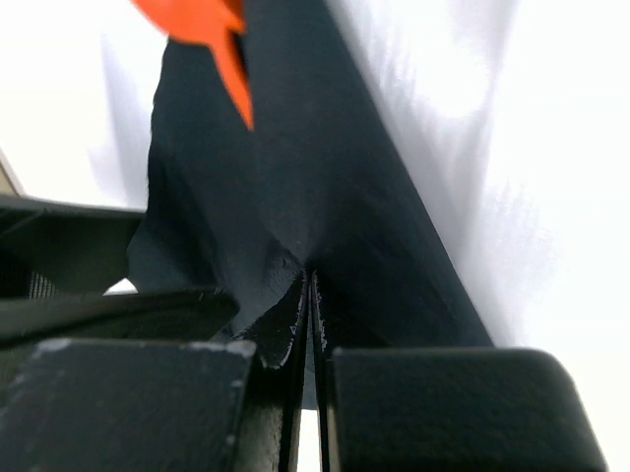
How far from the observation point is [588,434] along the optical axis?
0.030 m

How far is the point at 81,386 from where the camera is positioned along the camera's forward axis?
0.032 metres

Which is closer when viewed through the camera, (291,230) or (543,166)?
(543,166)

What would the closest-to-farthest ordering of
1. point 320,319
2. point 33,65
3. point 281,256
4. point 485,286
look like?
1. point 320,319
2. point 485,286
3. point 281,256
4. point 33,65

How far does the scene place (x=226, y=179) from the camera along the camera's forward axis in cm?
14.6

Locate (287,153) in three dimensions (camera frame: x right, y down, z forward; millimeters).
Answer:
(-9, -27, 127)

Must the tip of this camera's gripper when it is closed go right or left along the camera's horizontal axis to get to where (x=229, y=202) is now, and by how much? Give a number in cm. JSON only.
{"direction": "left", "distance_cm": 3.1}

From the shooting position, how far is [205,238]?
16.3 centimetres

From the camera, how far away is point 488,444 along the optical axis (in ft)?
0.097

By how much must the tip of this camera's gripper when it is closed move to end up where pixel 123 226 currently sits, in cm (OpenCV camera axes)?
(-7.8, -2.2, 1.1)

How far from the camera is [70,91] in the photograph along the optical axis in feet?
0.573

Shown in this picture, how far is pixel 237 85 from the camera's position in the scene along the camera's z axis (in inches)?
4.96

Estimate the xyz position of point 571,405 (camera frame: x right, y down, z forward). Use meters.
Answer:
(0.021, 0.014, 0.031)

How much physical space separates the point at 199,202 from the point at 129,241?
0.038 metres

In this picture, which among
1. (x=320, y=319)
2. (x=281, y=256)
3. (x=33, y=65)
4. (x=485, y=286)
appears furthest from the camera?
(x=33, y=65)

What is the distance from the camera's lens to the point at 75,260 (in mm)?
153

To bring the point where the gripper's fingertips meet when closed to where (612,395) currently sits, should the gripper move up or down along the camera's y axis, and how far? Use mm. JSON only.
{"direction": "down", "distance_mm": 31}

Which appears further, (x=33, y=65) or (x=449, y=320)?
(x=33, y=65)

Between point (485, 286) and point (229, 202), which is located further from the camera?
point (229, 202)

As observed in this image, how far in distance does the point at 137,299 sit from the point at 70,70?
12.4cm

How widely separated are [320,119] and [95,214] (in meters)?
0.098

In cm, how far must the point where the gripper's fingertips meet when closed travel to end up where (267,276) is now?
1.8

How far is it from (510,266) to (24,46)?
8.87 inches

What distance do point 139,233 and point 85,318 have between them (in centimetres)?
7.2

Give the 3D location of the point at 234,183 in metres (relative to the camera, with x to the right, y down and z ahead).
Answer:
(-0.031, -0.020, 0.145)

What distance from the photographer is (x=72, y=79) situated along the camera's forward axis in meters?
0.171
